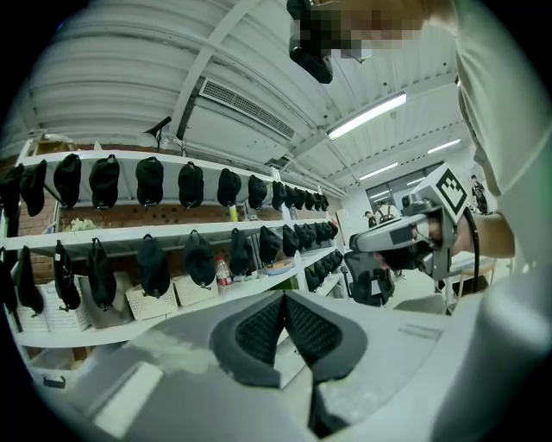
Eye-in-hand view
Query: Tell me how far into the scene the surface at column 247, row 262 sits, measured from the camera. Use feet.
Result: 2.5 ft.
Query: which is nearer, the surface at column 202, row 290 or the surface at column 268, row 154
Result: The surface at column 202, row 290.
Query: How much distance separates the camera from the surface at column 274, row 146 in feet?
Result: 5.5 ft.
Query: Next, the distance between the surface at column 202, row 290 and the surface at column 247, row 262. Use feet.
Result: 1.0 ft.
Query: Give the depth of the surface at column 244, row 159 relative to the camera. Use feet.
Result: 5.8 ft.
